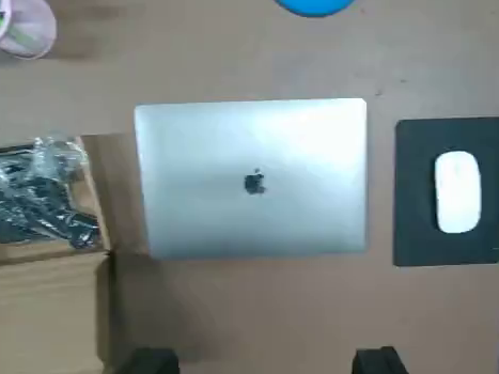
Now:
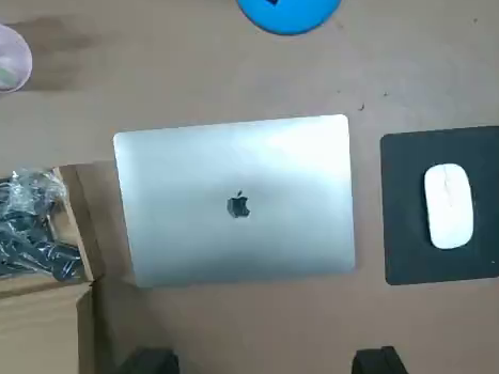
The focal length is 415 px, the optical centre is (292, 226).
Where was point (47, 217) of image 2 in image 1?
[65, 186]
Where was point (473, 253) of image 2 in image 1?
[478, 239]
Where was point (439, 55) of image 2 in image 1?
[457, 44]
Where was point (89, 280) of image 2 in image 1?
[105, 249]
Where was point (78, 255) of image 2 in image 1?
[96, 225]
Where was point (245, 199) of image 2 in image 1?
[261, 176]
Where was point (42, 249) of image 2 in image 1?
[60, 217]
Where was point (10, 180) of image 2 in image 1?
[32, 146]
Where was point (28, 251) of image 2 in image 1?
[46, 218]
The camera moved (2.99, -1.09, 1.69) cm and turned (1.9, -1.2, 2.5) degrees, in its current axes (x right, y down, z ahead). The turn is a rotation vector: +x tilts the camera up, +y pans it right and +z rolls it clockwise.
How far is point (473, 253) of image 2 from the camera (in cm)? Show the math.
In image 1: (478, 239)
Lens distortion: small
Corrected for the turn = (478, 239) rotated by (-1.9, 1.2, -2.5) degrees = (489, 245)
Parallax in x = 489 − 473 = 16 px
Pixels from centre = 489 − 292 = 197 px
Depth = (focal length × move right − pixels from centre × move ahead) ÷ parallax = (415 × 2.99 − 197 × 1.69) ÷ 16 = (1240.85 − 332.93) ÷ 16 = 907.92 ÷ 16 = 56.7 cm
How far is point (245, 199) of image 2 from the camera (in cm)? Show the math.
In image 1: (261, 176)
Lens distortion: small
Corrected for the turn = (261, 176) rotated by (-1.9, 1.2, -2.5) degrees = (268, 191)
Parallax in x = 268 − 245 = 23 px
Pixels from centre = 268 − 292 = -24 px
Depth = (focal length × move right − pixels from centre × move ahead) ÷ parallax = (415 × 2.99 − (-24) × 1.69) ÷ 23 = (1240.85 − (-40.56)) ÷ 23 = 1281.41 ÷ 23 = 55.7 cm
